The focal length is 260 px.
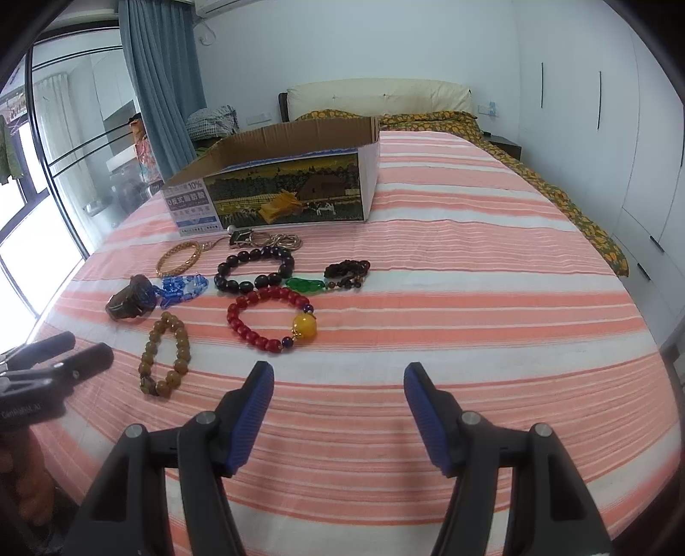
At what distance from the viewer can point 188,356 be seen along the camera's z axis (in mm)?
175

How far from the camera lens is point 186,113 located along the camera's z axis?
5.607 feet

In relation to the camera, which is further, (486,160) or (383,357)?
(486,160)

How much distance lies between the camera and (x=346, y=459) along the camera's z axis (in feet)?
0.39

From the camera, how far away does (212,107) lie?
1.94 metres

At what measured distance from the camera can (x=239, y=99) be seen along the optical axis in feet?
6.24

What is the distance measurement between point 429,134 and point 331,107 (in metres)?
1.69

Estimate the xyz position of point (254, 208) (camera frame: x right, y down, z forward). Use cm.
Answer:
(-9.9, -10.3, 28.8)

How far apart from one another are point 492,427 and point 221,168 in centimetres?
52.5

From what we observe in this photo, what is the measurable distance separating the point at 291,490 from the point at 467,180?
1.435ft

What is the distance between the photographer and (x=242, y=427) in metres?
0.07

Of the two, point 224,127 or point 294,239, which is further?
point 224,127

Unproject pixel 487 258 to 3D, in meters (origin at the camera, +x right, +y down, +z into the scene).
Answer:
(0.141, -0.035, 0.218)

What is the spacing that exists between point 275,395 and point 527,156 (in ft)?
9.60

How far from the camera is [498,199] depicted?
0.978 feet

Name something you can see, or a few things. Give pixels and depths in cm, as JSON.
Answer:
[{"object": "striped bedsheet", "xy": [471, 308], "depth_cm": 18.1}]

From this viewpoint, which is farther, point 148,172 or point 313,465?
point 148,172

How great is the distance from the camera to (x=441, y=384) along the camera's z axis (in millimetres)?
143
